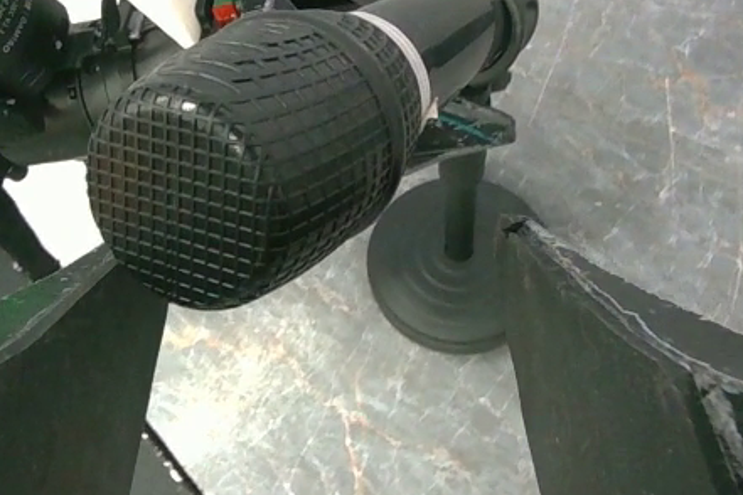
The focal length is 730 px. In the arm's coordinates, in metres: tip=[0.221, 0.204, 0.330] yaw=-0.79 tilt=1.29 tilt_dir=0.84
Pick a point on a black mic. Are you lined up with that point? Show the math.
Black mic: at (251, 145)
Where the gripper would land if lowered vertically: (332, 230)
Offset right in the picture ≈ 0.001 m
Offset up in the picture ≈ -0.004 m
Picture right, in the arm's axes = (cos(yaw), sin(yaw)) = (cos(-0.79), sin(-0.79)) = (0.704, -0.710)
Picture up, in the arm's axes = (-sin(yaw), cos(yaw)) = (0.710, 0.704)
Move = offset right * picture right + offset up * picture up = 0.001 * (0.704, -0.710) + (-0.004) * (0.710, 0.704) = (-0.002, -0.004) m
Goal = tip + move = (0.221, 0.204) + (-0.002, -0.004) = (0.219, 0.200) m
Length of the move = sqrt((-0.002)^2 + (-0.004)^2) = 0.004 m
Lined up (within 0.02 m)? 0.004 < 0.02, so yes
